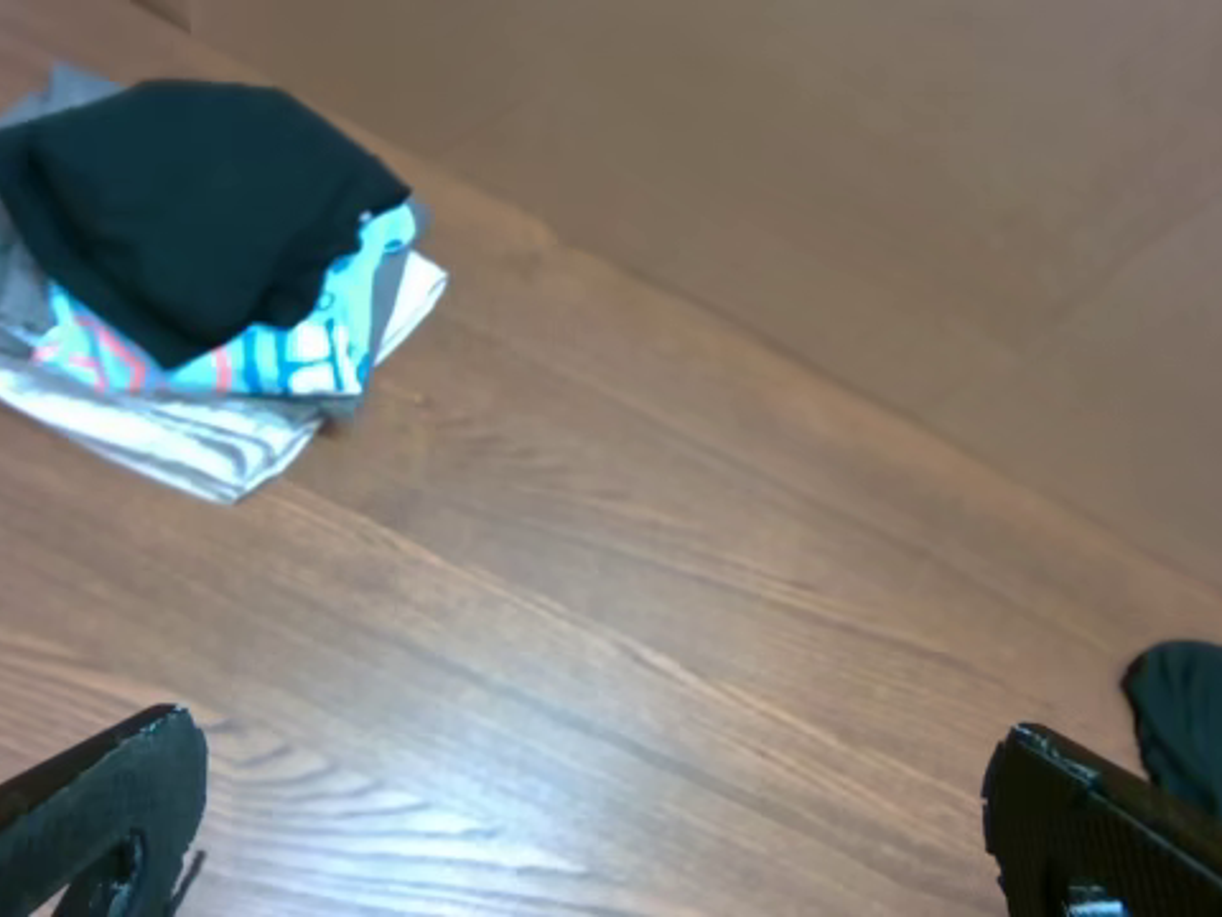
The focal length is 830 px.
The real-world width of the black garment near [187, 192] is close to 0.19 m.
